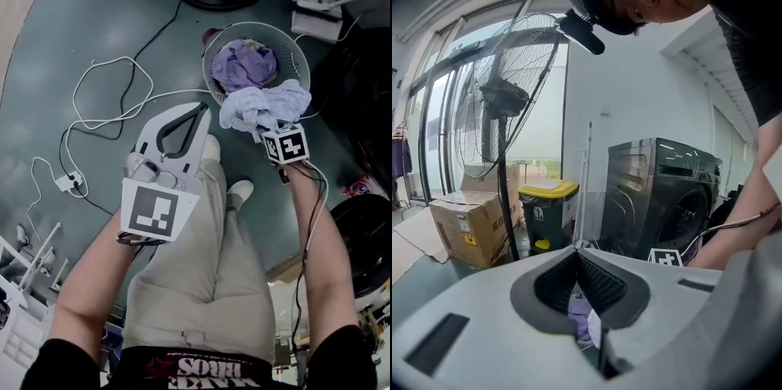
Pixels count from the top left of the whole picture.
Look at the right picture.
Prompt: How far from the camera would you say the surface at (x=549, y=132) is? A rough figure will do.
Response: 1134 millimetres.

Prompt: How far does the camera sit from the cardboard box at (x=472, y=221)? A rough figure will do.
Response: 440 millimetres.

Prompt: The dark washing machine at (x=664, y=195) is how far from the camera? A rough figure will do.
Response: 394 millimetres.

